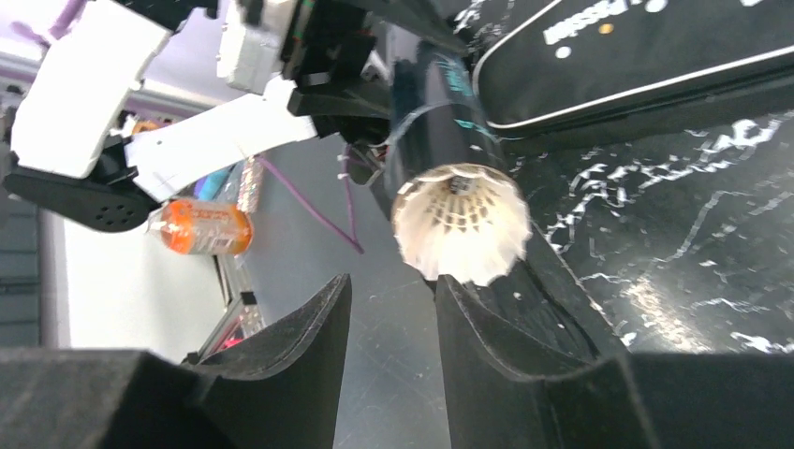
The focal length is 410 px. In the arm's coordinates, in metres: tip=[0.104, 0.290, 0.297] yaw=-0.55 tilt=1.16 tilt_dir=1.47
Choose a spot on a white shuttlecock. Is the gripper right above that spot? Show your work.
White shuttlecock: pixel (462, 210)
Going straight down, the gripper lands at: (622, 278)
Gap right in the picture ~ -0.017 m
Gap up in the picture ~ 0.038 m
Picture right, in the arm's axes = (cos(yaw), sin(yaw)) = (cos(-0.55), sin(-0.55)) = (0.853, -0.523)
Picture up, in the arm's axes = (-sin(yaw), cos(yaw)) = (0.523, 0.853)
Move = gap right * picture right + gap up * picture up = -0.017 * (0.853, -0.523) + 0.038 * (0.523, 0.853) = (0.005, 0.041) m
Goal = tip + move = (0.104, 0.290) + (0.005, 0.041) = (0.109, 0.331) m
Length of the move = sqrt(0.005**2 + 0.041**2) = 0.041 m
Lined up (within 0.02 m)? 0.041 >= 0.02, so no
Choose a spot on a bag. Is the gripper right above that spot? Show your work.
Bag: pixel (613, 70)
Going straight down, the gripper lands at: (622, 278)
Gap right in the picture ~ 0.009 m (measured parallel to the ground, though from here the point appears left of the landing spot)
Gap up in the picture ~ 0.179 m
Picture right, in the arm's axes = (cos(yaw), sin(yaw)) = (cos(-0.55), sin(-0.55)) = (0.853, -0.523)
Picture up, in the arm's axes = (-sin(yaw), cos(yaw)) = (0.523, 0.853)
Move = gap right * picture right + gap up * picture up = 0.009 * (0.853, -0.523) + 0.179 * (0.523, 0.853) = (0.101, 0.148) m
Goal = tip + move = (0.104, 0.290) + (0.101, 0.148) = (0.205, 0.438) m
Length of the move = sqrt(0.101**2 + 0.148**2) = 0.179 m
Lined up (within 0.02 m)? 0.179 >= 0.02, so no
